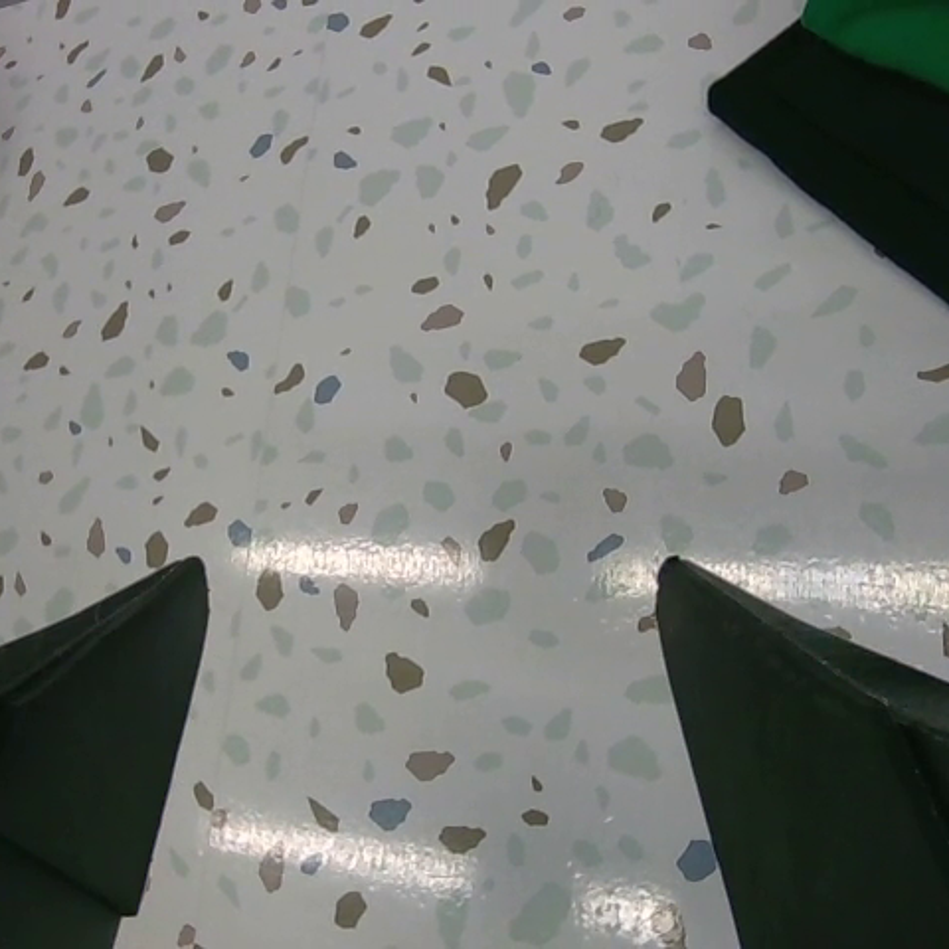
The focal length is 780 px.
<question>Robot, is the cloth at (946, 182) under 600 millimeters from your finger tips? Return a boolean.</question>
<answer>true</answer>
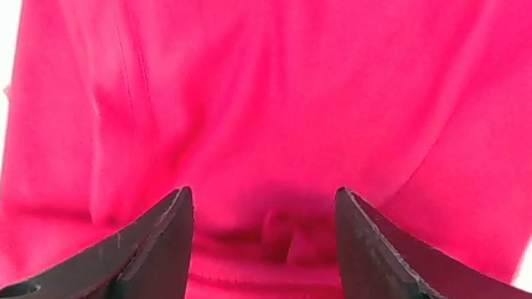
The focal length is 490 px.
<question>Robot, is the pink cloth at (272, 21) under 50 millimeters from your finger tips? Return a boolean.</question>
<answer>false</answer>
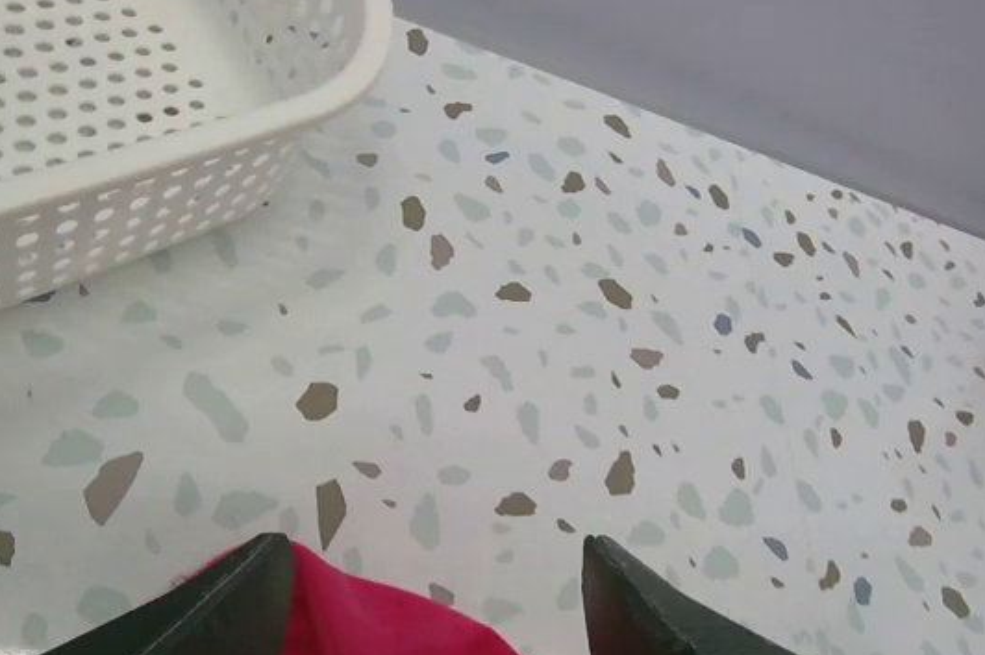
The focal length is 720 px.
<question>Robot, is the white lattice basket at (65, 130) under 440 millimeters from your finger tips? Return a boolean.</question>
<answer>true</answer>
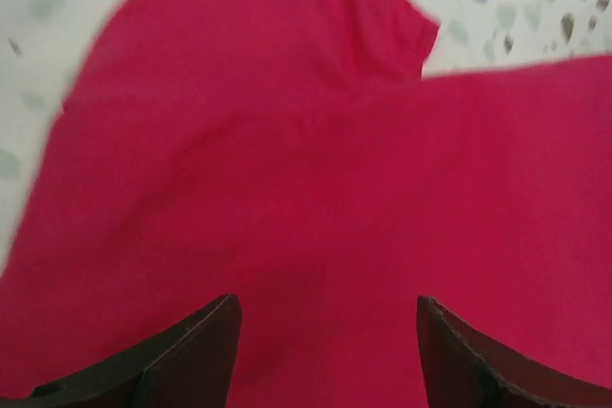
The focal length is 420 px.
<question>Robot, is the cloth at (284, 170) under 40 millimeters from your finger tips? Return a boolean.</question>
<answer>false</answer>
